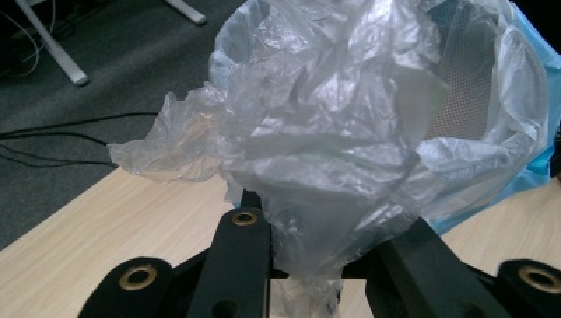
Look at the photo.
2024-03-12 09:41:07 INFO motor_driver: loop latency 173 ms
<question>Are the camera and the surface at <144, 35> more than 80 cm apart? (yes/no)</question>
<answer>Yes</answer>
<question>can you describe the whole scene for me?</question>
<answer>a black gripper reaches in from the bottom of the view with a crumpled piece of clear plastic between its fingers. behind it is a mesh bin lined with a thin plastic bag, by a light wood surface. a dark grey floor with some black cables is visible on the left.</answer>
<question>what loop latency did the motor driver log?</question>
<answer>the motor driver logged a loop latency of 173 ms.</answer>
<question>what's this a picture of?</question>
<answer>a black robot gripper is holding crumpled clear plastic over a bin with a plastic liner.</answer>
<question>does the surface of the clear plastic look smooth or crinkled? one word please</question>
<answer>crinkled</answer>
<question>Quick check: how far is the surface at <102, 248> from the bunched bag at <311, 129>?</question>
<answer>44 cm</answer>
